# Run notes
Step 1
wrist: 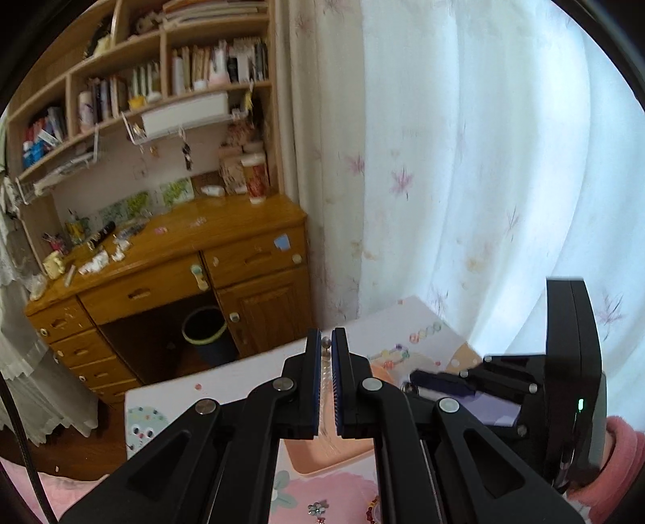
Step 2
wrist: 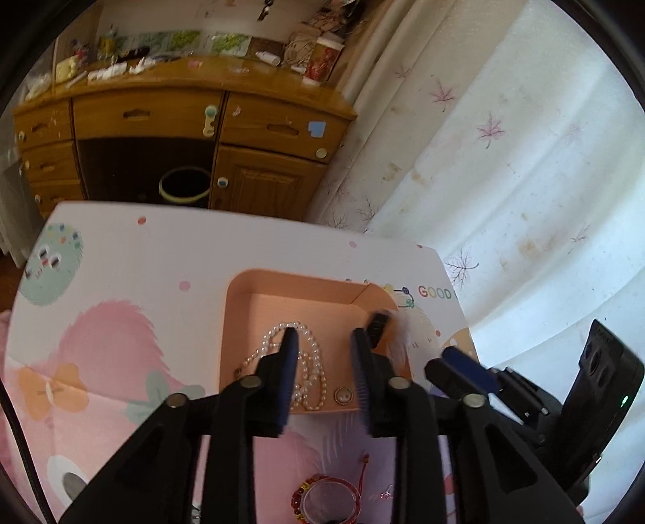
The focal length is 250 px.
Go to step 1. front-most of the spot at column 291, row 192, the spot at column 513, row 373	spot at column 513, row 373
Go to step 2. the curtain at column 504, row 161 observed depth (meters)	0.307
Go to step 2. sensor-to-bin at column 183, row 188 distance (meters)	0.889
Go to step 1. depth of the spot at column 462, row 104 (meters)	0.263
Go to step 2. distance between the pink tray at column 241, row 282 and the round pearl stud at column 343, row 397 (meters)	0.151
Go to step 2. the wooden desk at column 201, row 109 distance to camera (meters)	0.465
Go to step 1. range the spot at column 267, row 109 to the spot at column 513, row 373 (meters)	1.040
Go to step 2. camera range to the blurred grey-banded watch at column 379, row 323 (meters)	0.228
